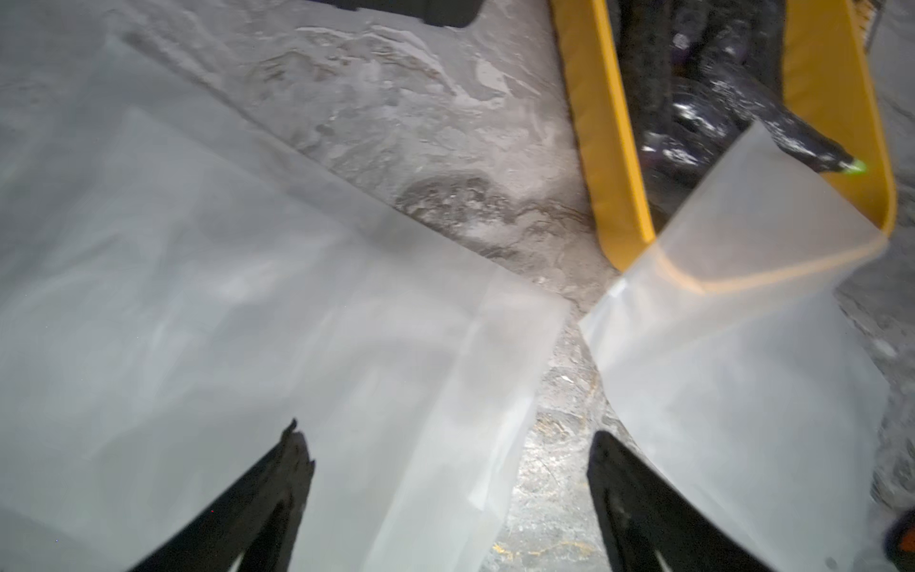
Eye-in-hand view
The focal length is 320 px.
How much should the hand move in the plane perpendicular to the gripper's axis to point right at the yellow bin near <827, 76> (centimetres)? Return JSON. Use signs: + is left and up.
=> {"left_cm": -32.1, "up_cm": 10.3}
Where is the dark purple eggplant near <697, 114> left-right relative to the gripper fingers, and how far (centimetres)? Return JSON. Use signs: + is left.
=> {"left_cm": -20.4}
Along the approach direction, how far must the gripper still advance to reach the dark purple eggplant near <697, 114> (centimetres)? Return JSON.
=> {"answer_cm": 22.7}
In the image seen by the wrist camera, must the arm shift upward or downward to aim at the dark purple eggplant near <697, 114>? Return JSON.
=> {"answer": "up"}
